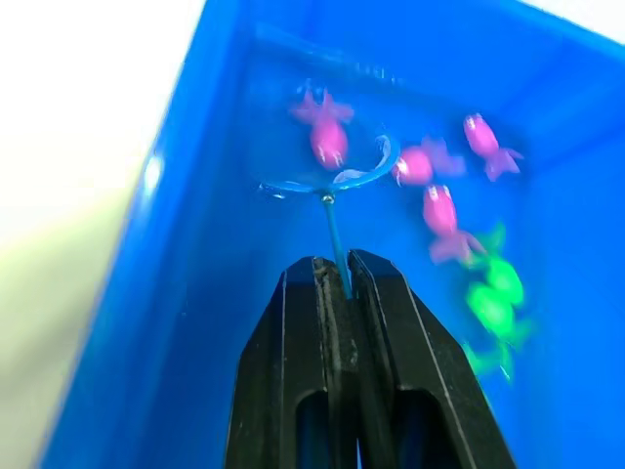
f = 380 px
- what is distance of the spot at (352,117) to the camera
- Approximately 19.5 cm.
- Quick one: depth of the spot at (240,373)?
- Roughly 6.0 cm.
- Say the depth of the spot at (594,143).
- Roughly 18.4 cm.
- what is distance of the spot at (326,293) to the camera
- Close to 7.5 cm.
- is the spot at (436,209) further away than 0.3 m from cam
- no
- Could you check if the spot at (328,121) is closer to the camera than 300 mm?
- yes
